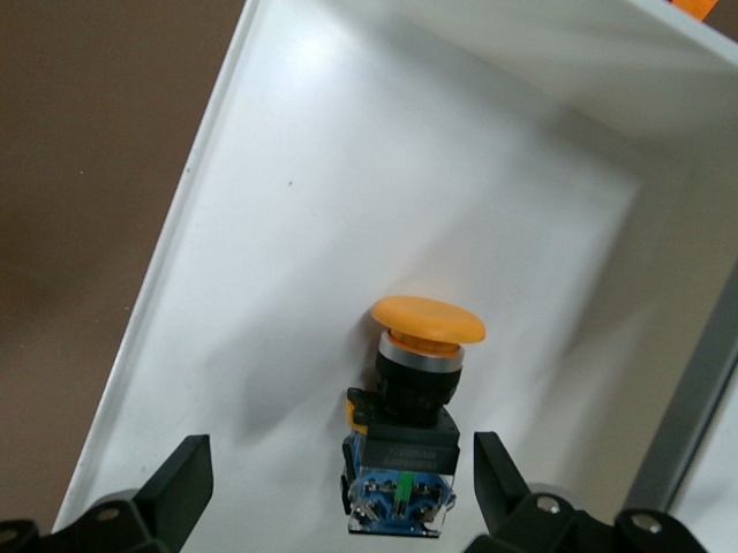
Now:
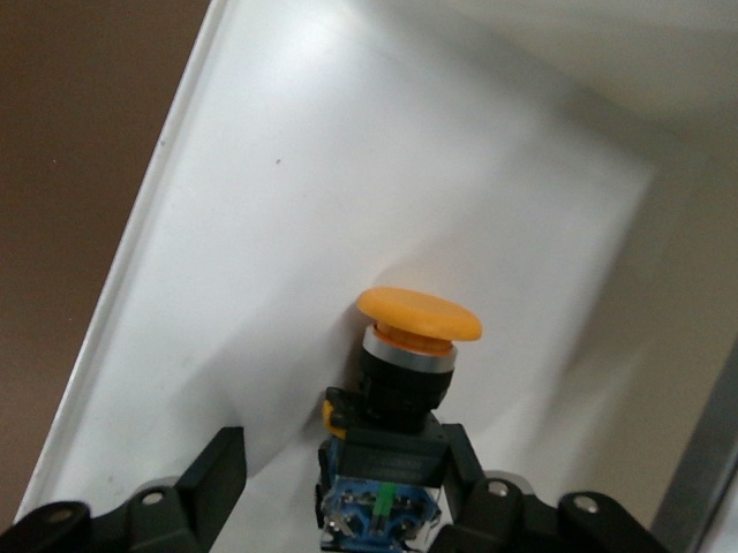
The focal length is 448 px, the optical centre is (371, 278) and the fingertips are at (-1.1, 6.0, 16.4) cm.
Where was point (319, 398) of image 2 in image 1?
[341, 397]
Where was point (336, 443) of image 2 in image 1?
[359, 438]
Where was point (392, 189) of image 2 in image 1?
[395, 206]
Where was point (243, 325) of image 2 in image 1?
[262, 329]
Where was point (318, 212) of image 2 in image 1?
[328, 228]
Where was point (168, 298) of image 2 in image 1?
[195, 306]
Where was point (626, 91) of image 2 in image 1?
[610, 114]
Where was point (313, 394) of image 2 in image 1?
[334, 394]
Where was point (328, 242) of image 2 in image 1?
[337, 254]
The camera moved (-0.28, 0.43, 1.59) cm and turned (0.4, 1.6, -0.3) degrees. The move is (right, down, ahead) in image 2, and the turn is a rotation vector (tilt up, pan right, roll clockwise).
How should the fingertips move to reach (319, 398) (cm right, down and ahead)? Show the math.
Match in image 1: (341, 397)
Lens distortion: small
Corrected for the turn = (341, 397) rotated by (-0.4, -1.6, 0.3) degrees = (328, 400)
Shift in x = 328 - 319 = 9 px, too small to triangulate
Estimated depth ≈ 15.8 cm
Right of the camera = (x - centre x) * depth / focal length = (319 - 371) * 15.8 / 448 = -1.8 cm
Down from the camera = (y - centre y) * depth / focal length = (398 - 278) * 15.8 / 448 = 4.2 cm
Offset = (right, down, depth) - fingertips = (-1.8, 4.2, 15.8) - (-1.1, 6.0, 16.4) = (-0.7, -1.8, -0.6) cm
Would the fingertips close on that exact spot? maybe
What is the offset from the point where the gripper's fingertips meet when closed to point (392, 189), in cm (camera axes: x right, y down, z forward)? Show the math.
Match in image 1: (395, 206)
Lens distortion: small
Corrected for the turn = (395, 206) rotated by (-0.4, -1.6, 0.3) degrees = (383, 209)
Shift in y = 209 - 189 = 20 px
Pixels from centre = 209 - 278 = -69 px
Depth = (focal length * move down - pixels from centre * move ahead) / shift = (448 * 0.43 - (-69) * 1.59) / 20 = (192.64 - (-109.71)) / 20 = 302.35 / 20 = 15.1 cm
Right of the camera = (x - centre x) * depth / focal length = (392 - 371) * 15.1 / 448 = 0.7 cm
Down from the camera = (y - centre y) * depth / focal length = (189 - 278) * 15.1 / 448 = -3.0 cm
Offset = (right, down, depth) - fingertips = (0.7, -3.0, 15.1) - (-1.1, 6.0, 16.4) = (1.8, -9.0, -1.3) cm
Would the fingertips close on that exact spot? no
